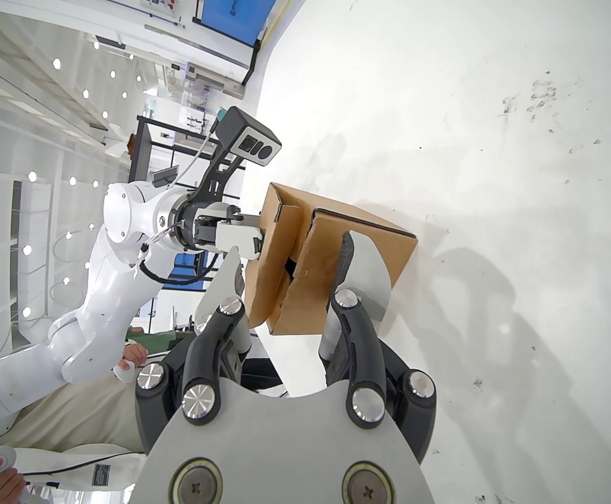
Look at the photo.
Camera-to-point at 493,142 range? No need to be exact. about 113 mm
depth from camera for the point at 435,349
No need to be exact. about 125 mm
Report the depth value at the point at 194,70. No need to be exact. about 3695 mm
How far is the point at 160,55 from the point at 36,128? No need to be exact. about 2218 mm
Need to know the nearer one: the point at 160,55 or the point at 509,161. the point at 509,161
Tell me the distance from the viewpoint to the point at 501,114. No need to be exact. about 110 mm
